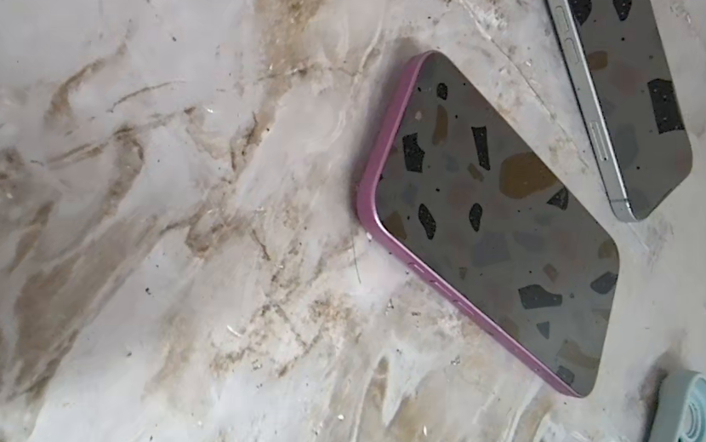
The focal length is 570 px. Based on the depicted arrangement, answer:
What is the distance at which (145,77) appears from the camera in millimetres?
157

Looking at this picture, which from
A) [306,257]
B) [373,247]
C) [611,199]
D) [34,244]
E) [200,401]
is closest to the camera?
[34,244]

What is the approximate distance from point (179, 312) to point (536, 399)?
171mm

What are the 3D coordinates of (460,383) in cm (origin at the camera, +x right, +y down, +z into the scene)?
(3.7, 5.8, 24.4)

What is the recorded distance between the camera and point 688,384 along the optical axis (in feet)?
1.095

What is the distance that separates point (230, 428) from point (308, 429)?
3.0cm

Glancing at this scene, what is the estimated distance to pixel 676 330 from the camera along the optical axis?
0.358 meters

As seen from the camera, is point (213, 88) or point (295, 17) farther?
point (295, 17)

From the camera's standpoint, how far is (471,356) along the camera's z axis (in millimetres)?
250

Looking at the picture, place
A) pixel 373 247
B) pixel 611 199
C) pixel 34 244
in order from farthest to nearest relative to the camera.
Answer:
1. pixel 611 199
2. pixel 373 247
3. pixel 34 244

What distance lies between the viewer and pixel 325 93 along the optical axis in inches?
8.12

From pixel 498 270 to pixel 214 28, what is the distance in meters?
0.142

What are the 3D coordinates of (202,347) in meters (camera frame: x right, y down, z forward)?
(-0.044, 0.035, 0.165)

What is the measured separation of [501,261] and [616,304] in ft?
0.318

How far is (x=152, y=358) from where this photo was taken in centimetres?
15.4

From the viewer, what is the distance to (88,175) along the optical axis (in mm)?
144

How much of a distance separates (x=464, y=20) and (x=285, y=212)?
0.123m

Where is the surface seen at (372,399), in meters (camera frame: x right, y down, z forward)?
(0.004, 0.057, 0.211)

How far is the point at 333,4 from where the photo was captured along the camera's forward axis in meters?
0.211

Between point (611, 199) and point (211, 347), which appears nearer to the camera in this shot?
point (211, 347)

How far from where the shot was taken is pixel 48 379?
13.4 centimetres

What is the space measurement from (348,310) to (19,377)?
4.37 inches

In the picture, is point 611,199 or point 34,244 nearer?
point 34,244
